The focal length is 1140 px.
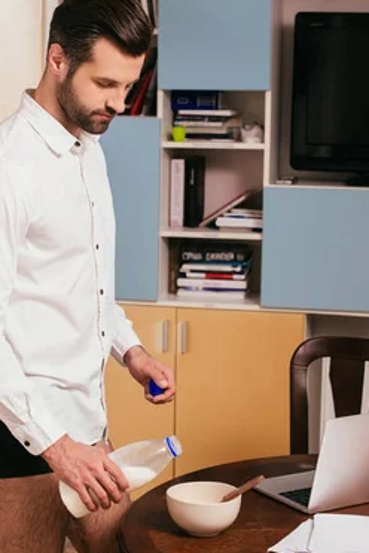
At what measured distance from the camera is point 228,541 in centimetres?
191

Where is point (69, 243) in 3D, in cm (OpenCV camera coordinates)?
(-22, -6, 213)

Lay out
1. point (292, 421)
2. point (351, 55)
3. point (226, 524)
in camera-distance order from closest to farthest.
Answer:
point (226, 524) < point (292, 421) < point (351, 55)

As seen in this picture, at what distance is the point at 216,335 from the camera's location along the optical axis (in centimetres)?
371

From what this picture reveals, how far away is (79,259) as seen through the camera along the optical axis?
7.11ft

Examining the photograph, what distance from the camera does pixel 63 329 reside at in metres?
2.16

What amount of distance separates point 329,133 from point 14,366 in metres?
2.06

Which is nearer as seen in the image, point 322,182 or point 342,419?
point 342,419

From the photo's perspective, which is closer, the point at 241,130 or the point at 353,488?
the point at 353,488

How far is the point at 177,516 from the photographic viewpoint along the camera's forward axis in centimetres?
190

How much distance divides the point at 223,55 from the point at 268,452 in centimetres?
129

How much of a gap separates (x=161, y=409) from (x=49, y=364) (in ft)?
5.45

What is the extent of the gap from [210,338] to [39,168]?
1.72 meters

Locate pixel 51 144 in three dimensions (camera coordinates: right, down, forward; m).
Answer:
(-0.25, -0.25, 2.12)

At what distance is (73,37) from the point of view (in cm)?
211

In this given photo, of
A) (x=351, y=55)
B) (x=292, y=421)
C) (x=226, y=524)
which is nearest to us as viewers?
(x=226, y=524)

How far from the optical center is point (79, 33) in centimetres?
210

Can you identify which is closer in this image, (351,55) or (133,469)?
(133,469)

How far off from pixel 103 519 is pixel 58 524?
0.09 meters

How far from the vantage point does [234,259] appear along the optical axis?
150 inches

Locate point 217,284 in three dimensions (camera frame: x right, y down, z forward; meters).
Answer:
(0.11, 0.03, 3.78)

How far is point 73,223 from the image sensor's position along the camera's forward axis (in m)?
2.14

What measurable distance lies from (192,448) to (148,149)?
3.26 ft
